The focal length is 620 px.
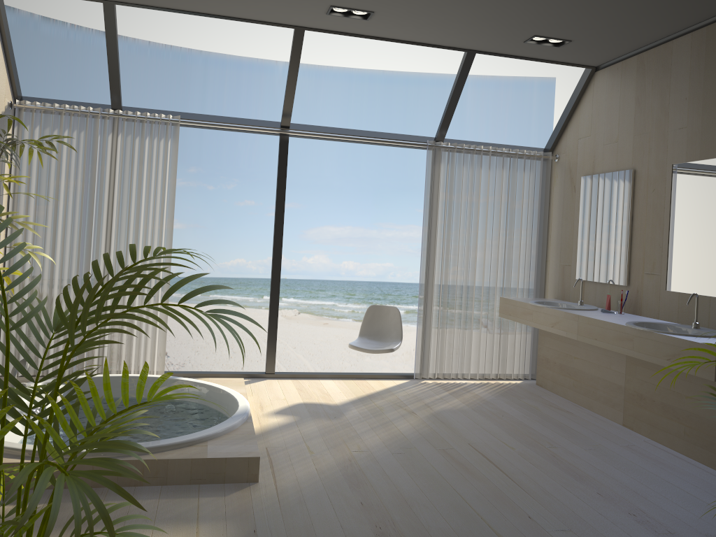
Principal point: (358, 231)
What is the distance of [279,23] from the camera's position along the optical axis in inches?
179

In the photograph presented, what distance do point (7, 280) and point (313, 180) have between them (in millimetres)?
12952

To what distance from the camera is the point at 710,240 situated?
12.7 ft

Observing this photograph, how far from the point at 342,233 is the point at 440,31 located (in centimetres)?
1129

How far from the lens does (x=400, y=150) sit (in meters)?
15.7

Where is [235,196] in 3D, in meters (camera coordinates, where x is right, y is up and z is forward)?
(-3.00, 0.85, 15.21)

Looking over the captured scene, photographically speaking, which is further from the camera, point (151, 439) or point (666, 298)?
point (666, 298)

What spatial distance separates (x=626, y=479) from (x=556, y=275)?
96.0 inches

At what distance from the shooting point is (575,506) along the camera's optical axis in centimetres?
294

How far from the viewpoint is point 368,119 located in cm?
1571

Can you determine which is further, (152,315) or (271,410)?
(271,410)

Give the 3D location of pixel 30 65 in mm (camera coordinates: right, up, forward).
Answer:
(-6859, 3476, 12961)

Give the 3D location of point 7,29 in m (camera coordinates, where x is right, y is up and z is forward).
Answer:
(-2.48, 1.43, 4.38)

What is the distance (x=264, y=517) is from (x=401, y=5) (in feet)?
10.2

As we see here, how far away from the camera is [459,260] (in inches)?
216

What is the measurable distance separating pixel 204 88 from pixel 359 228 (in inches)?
200

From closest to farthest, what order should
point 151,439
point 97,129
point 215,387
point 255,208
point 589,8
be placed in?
point 151,439 → point 589,8 → point 215,387 → point 97,129 → point 255,208

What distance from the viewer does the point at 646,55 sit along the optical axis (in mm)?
4564

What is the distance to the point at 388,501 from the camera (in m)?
2.88

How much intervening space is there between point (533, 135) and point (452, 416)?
40.4ft

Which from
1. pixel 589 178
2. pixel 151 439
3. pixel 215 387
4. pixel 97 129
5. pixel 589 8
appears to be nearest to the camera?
pixel 151 439

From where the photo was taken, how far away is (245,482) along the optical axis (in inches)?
118
